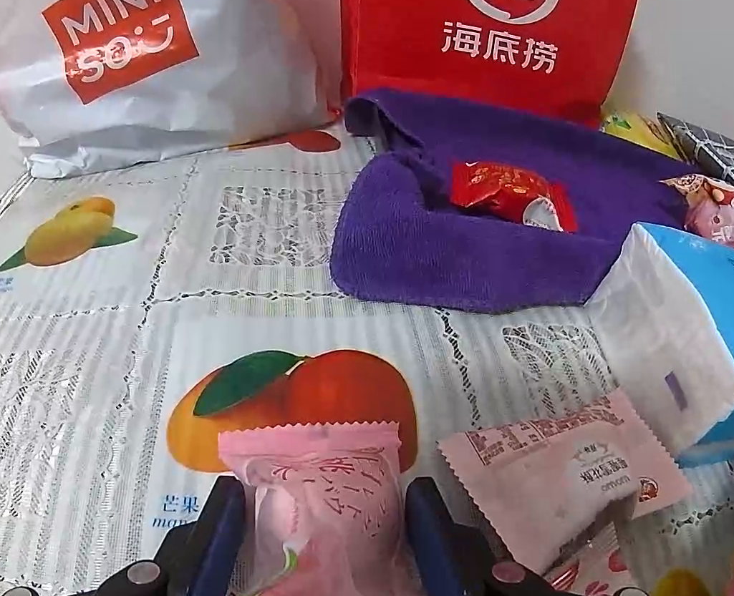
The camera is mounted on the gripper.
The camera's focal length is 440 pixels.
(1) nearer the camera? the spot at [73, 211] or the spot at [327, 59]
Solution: The spot at [73, 211]
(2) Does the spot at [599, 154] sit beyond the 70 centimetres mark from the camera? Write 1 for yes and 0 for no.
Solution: 0
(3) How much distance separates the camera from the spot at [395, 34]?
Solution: ~29.3 centimetres
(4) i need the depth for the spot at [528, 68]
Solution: ~31.0 centimetres
